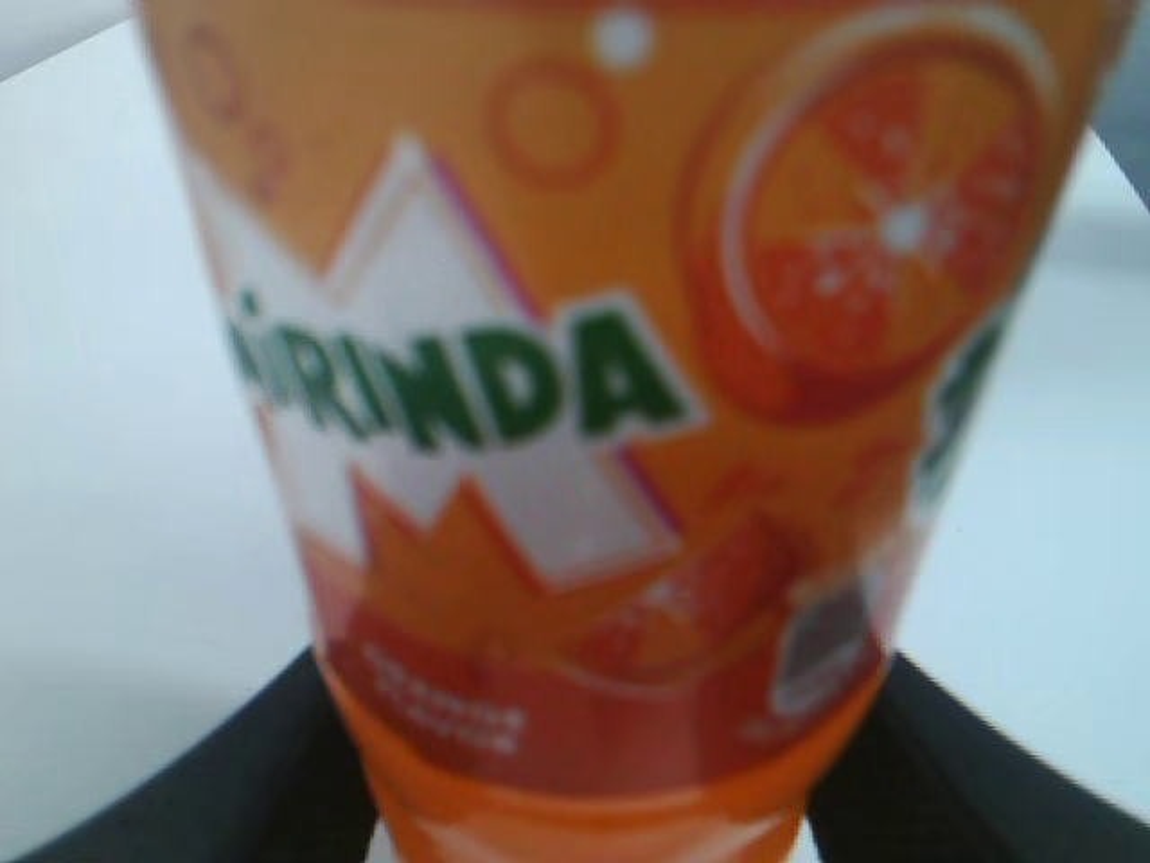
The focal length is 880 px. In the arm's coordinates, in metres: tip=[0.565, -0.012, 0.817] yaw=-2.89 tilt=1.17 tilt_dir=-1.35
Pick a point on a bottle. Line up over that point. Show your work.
Bottle: pixel (592, 791)
Where the gripper would land: (559, 848)
Error right in the image ~ -0.003 m
Error up in the image ~ -0.033 m, after correcting for the viewing angle (in raw pixels, the point is above the landing spot)
Image right, in the arm's axes = (cos(yaw), sin(yaw)) = (cos(-2.89), sin(-2.89)) = (-0.969, -0.249)
Image up, in the arm's axes = (-sin(yaw), cos(yaw)) = (0.249, -0.969)
Move = error right * image right + error up * image up = -0.003 * (-0.969, -0.249) + (-0.033) * (0.249, -0.969) = (-0.005, 0.033) m
Goal = tip + move = (0.565, -0.012) + (-0.005, 0.033) = (0.560, 0.021) m
Distance to move = sqrt((-0.005)**2 + 0.033**2) = 0.033 m
Lined up before moving (within 0.02 m)? 0.033 >= 0.02, so no
